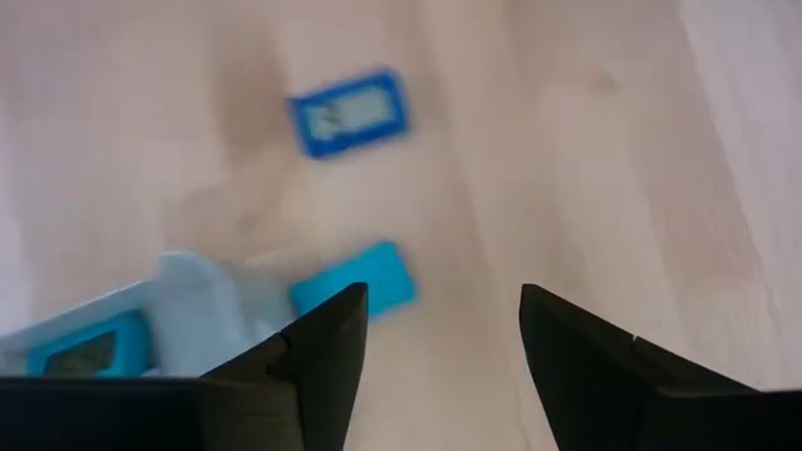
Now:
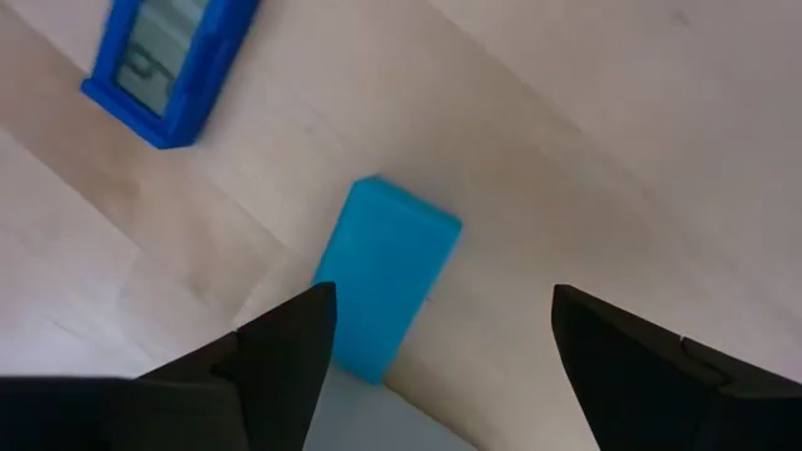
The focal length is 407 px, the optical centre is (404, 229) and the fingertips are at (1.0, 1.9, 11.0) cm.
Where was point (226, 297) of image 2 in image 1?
[258, 240]
